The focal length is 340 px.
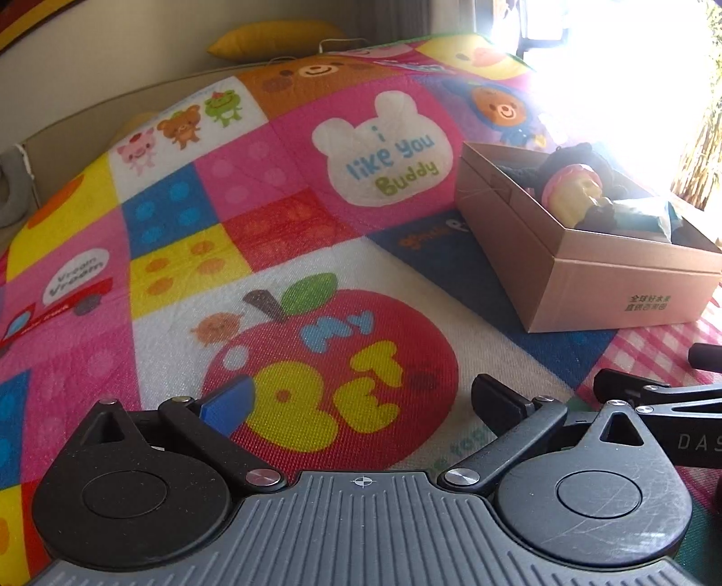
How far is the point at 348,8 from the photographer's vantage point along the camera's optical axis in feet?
2.85

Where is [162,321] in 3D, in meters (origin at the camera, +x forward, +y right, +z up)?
(0.195, -0.131, -0.016)

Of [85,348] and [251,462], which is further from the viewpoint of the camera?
[85,348]

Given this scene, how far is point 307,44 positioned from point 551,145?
2.449 feet

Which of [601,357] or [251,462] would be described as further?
[601,357]

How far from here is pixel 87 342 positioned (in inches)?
6.93

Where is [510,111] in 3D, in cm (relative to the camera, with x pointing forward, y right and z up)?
(37.4, 20.1, 25.2)

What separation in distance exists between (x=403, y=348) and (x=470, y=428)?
58 mm

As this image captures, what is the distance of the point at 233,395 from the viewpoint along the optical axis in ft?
0.39

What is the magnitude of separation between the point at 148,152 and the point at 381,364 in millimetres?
361

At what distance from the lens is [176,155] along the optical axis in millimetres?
318

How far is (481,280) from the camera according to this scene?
22.9cm

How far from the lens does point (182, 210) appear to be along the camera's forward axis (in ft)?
1.00

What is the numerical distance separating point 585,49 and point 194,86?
2.63 meters

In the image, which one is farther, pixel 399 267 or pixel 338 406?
pixel 399 267

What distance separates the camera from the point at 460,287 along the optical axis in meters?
0.22

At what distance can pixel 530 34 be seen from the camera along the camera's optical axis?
2016mm
